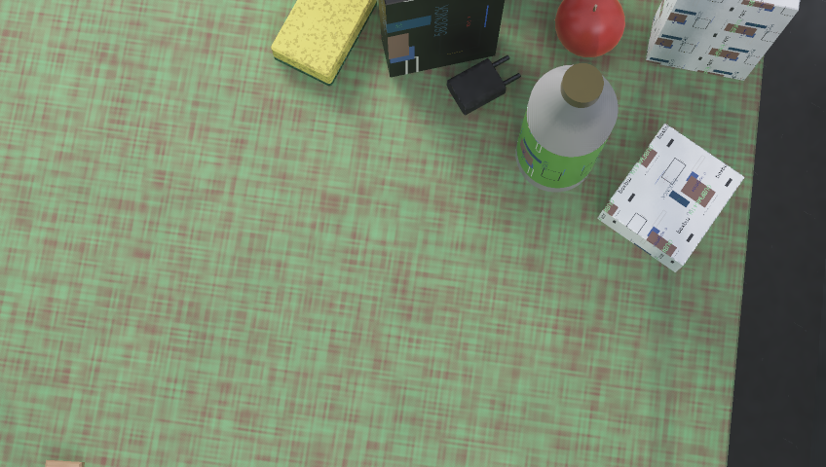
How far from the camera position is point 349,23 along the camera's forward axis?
1107mm

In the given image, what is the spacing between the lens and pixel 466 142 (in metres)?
1.114

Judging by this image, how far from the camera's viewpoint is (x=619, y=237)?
3.595 ft

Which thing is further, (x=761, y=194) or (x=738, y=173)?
(x=761, y=194)

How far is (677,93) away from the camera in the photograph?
1122mm

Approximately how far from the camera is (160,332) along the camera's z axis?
108.0 cm

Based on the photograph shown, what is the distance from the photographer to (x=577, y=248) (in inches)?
43.07

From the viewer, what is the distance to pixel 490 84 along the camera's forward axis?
1103 mm

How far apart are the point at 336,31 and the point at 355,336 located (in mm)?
263

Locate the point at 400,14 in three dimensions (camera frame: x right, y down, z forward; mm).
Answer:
(-9, -169, 985)

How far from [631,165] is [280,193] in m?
0.306

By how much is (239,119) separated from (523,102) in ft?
0.819

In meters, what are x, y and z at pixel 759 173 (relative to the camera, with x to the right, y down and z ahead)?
(0.562, -0.097, 2.075)

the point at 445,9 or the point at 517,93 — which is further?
the point at 517,93

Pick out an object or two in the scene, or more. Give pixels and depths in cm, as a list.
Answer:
- charger (478, 85): 110.3 cm

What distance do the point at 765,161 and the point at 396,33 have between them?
3.964 ft

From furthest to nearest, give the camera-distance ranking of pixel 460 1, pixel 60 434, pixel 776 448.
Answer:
1. pixel 776 448
2. pixel 60 434
3. pixel 460 1

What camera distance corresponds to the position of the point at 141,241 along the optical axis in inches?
43.17
